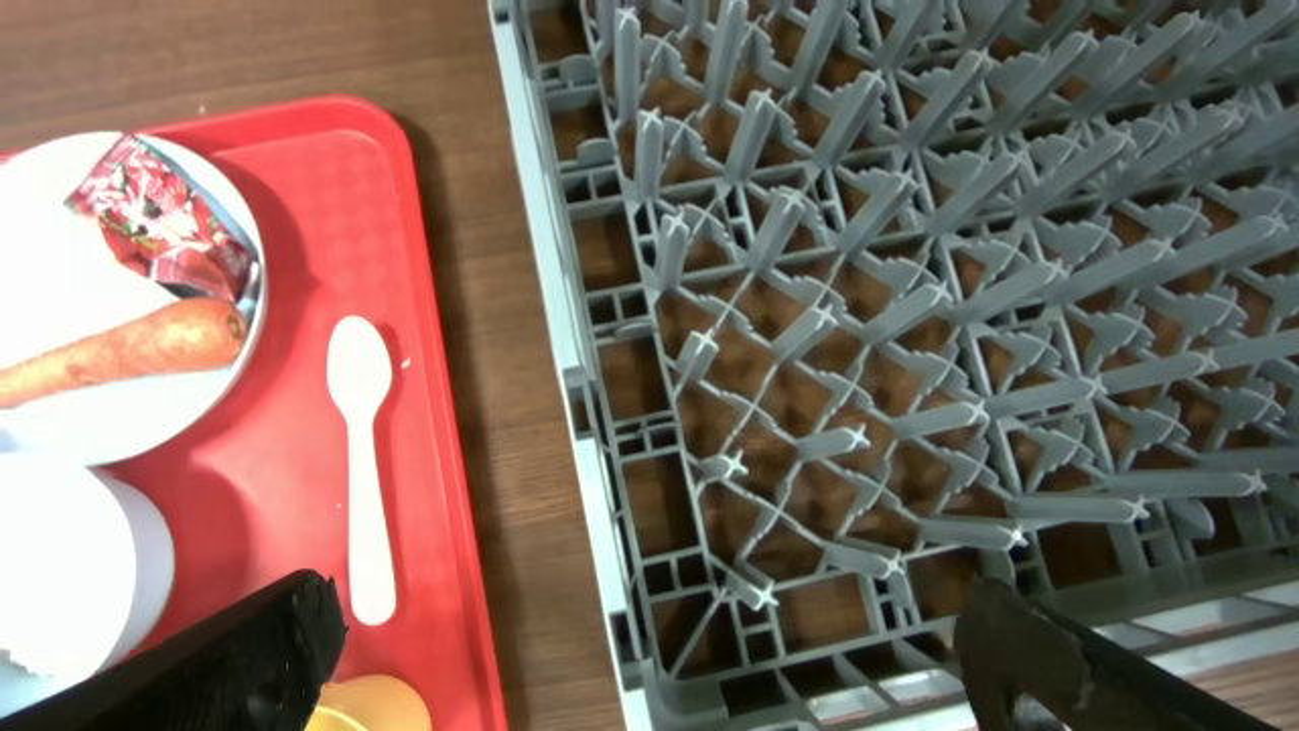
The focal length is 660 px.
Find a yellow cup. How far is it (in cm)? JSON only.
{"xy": [372, 701], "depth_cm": 28.8}
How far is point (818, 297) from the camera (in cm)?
35.0
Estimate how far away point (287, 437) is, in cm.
35.3
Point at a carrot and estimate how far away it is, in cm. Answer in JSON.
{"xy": [187, 338], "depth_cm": 32.3}
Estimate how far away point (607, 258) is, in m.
0.38
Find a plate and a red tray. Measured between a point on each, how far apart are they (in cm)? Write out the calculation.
Plate: at (70, 293), depth ≈ 36.3 cm
Red tray: at (246, 480), depth ≈ 34.9 cm
Offset in the image plane ≈ 14.8 cm
Depth offset = 36.3 - 34.9 = 1.4 cm
Total distance = sqrt(offset in the image plane^2 + depth offset^2) = sqrt(14.8^2 + 1.4^2) = 14.9 cm
